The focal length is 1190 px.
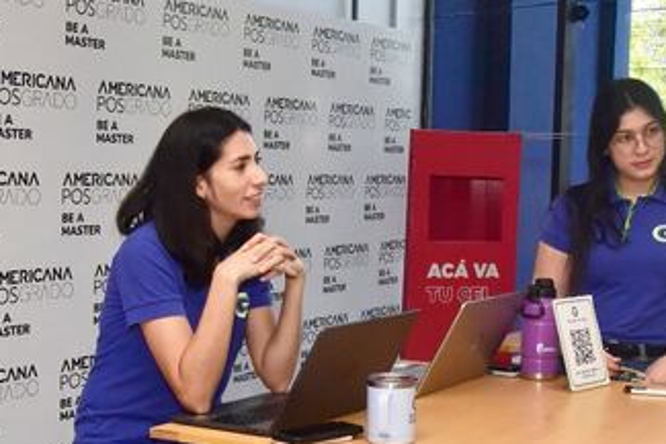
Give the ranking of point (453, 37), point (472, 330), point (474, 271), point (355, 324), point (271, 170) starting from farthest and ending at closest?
point (453, 37), point (474, 271), point (271, 170), point (472, 330), point (355, 324)

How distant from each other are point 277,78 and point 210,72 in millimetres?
417

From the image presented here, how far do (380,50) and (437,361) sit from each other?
9.81 ft

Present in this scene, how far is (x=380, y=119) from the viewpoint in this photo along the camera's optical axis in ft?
17.2

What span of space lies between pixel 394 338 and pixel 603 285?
0.95 m

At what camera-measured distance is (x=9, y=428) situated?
347 centimetres

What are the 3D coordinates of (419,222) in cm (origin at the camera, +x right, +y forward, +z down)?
(39, 542, 0)

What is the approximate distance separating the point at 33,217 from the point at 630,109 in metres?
1.74

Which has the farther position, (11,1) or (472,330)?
(11,1)

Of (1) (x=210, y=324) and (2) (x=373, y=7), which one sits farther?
(2) (x=373, y=7)

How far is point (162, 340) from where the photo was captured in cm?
220

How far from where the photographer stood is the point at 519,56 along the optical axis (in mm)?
6389

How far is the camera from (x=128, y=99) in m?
3.87

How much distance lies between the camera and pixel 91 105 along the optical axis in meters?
3.75

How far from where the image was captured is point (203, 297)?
2.39m

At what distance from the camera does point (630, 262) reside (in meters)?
2.95

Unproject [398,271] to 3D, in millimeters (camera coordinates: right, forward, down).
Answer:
(299, 5394, 225)

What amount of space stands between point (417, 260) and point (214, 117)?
3.04 m

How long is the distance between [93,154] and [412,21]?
10.3ft

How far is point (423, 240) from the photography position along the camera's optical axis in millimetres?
5412

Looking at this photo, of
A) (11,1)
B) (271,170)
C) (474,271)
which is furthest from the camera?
(474,271)

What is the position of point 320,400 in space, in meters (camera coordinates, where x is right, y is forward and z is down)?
(-0.02, 2.07, 0.31)

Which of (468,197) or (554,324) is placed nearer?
(554,324)
